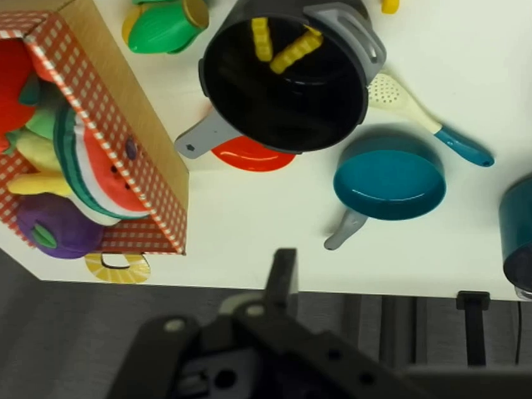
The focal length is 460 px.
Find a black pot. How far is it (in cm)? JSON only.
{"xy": [296, 109], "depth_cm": 38.8}
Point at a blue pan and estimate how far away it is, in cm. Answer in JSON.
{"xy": [389, 175], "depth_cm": 50.4}
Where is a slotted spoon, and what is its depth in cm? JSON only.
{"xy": [389, 96], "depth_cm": 41.1}
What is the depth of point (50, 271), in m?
0.844
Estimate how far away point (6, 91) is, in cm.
35.0
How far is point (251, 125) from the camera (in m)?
0.363
